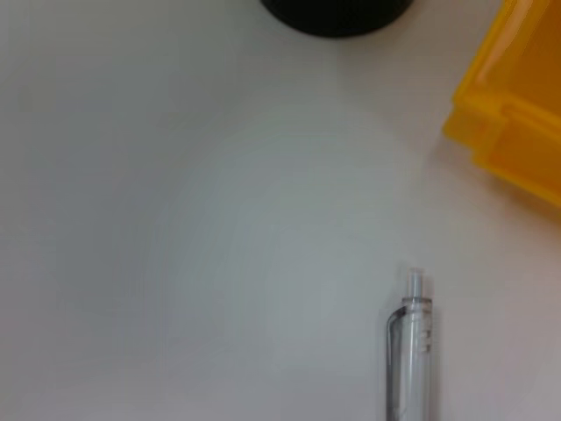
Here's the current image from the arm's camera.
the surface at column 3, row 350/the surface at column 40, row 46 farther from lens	The surface at column 40, row 46.
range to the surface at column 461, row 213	8 inches.
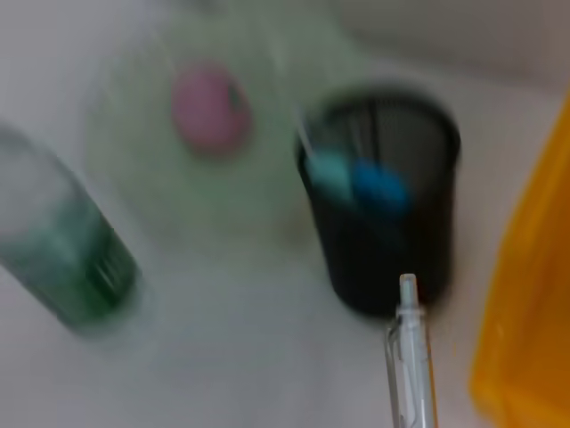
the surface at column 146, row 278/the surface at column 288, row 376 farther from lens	The surface at column 146, row 278.
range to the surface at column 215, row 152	17 inches.
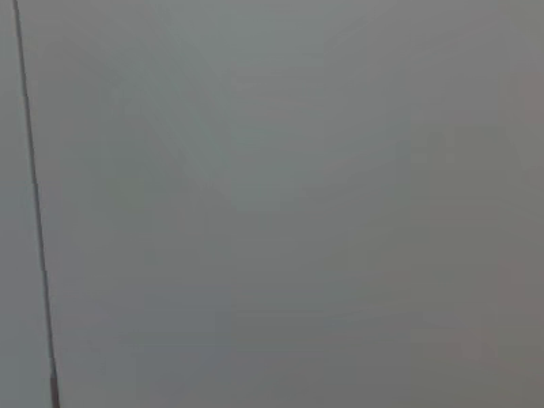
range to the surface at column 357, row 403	16 inches.
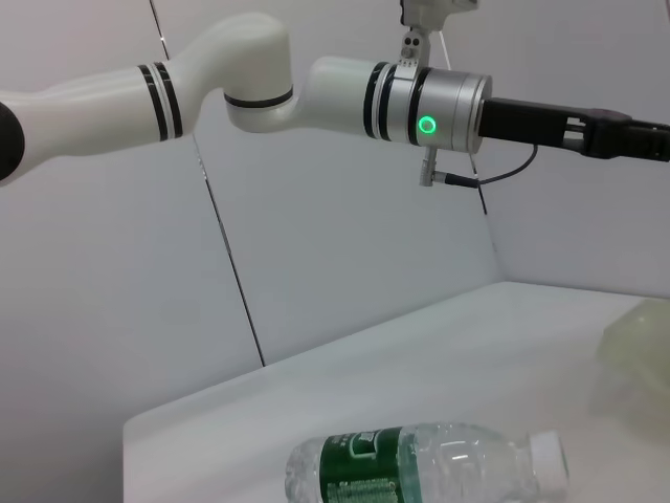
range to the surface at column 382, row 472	16 inches.
